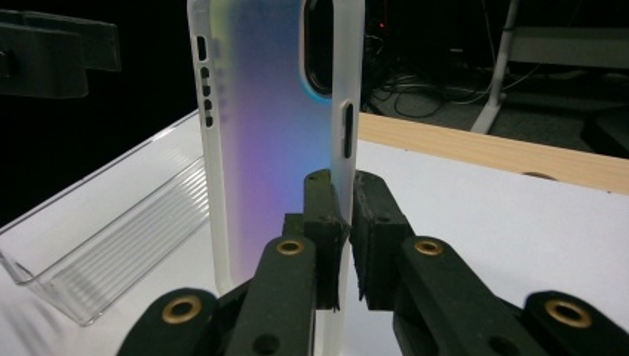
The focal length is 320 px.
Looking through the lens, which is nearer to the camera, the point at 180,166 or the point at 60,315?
the point at 60,315

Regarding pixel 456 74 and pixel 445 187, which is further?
pixel 456 74

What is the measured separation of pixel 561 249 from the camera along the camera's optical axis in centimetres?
26.8

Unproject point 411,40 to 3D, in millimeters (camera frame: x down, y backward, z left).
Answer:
(-747, -1757, -535)

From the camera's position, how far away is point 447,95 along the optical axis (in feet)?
5.737

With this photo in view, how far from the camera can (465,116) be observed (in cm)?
158.5

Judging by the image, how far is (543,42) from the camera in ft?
4.367

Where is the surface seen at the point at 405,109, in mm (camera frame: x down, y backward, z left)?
(-365, -1721, -491)

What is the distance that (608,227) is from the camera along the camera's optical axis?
276mm

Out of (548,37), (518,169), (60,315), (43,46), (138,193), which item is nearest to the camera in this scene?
(43,46)

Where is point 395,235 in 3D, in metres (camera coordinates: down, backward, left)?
(0.014, -0.076, -0.019)

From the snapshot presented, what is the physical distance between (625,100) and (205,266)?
199.6cm

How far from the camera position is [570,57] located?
1320 mm

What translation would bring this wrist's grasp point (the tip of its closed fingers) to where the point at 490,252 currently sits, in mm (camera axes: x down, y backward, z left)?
(59, -165, -144)

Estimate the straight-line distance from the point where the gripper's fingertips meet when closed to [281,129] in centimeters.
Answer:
3.1

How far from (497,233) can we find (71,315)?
39.0 cm

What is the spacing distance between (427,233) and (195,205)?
0.265m

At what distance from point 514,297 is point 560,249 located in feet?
0.215

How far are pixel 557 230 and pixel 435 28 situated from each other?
1544 millimetres

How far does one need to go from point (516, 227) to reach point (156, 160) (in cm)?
46.5

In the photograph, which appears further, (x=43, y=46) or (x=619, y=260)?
(x=619, y=260)

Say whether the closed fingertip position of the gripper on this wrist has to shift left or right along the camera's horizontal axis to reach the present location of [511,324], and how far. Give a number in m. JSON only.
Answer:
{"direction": "right", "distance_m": 0.022}

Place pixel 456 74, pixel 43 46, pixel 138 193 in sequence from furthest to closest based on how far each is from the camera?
pixel 456 74, pixel 138 193, pixel 43 46

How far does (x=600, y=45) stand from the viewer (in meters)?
1.244

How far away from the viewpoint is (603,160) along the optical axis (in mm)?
369

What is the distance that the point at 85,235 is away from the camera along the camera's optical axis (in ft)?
1.237

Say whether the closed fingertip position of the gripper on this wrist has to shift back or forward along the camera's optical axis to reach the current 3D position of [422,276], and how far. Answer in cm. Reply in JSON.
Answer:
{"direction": "back", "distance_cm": 5.1}
